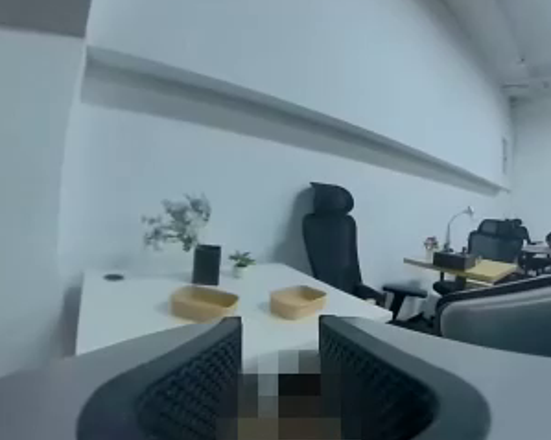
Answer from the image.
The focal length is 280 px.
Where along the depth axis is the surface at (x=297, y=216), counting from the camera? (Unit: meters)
1.455

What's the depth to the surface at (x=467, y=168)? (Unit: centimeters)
243.8

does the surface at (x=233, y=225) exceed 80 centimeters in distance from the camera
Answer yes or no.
yes

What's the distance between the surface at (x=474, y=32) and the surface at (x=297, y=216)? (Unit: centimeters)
318.0

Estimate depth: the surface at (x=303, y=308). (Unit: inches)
29.4

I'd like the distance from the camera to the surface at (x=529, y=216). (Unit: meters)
3.519

